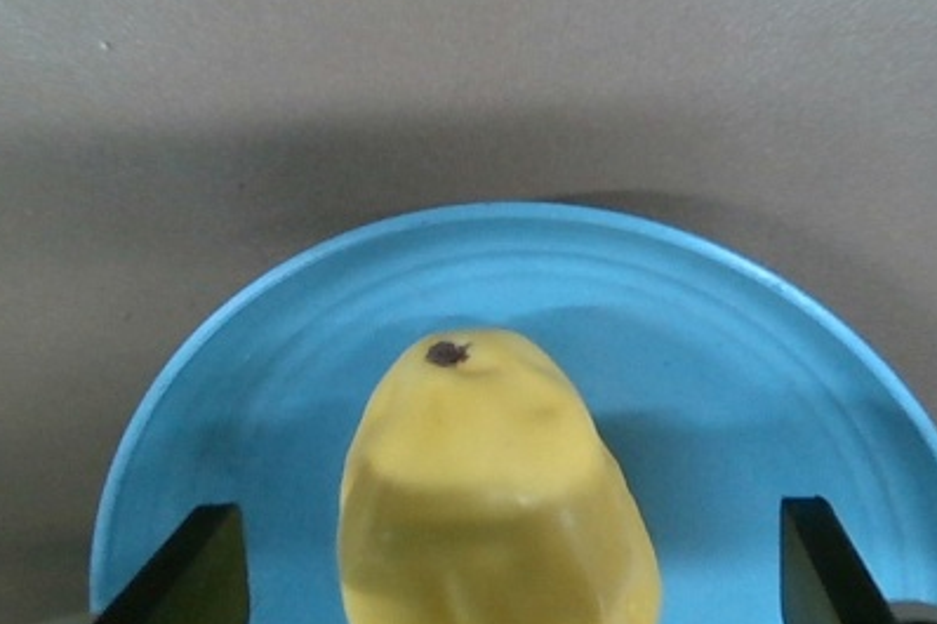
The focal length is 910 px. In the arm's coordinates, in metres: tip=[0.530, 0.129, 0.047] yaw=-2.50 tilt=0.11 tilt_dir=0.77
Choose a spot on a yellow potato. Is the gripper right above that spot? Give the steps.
Yellow potato: pixel (500, 559)
Going straight down, the gripper lands at: (515, 528)
Offset right in the picture ≈ -0.002 m
Offset up in the picture ≈ -0.003 m
Picture right, in the arm's axes = (cos(yaw), sin(yaw)) = (cos(-2.50), sin(-2.50)) = (-0.801, -0.598)
Picture up, in the arm's axes = (-sin(yaw), cos(yaw)) = (0.598, -0.801)
Move = offset right × picture right + offset up × picture up = -0.002 × (-0.801, -0.598) + (-0.003) × (0.598, -0.801) = (0.000, 0.004) m
Target = tip + move = (0.530, 0.129) + (0.000, 0.004) = (0.530, 0.133) m
Distance to move = √(0.000² + 0.004²) = 0.004 m
Lined up (within 0.02 m)? 0.004 < 0.02, so yes
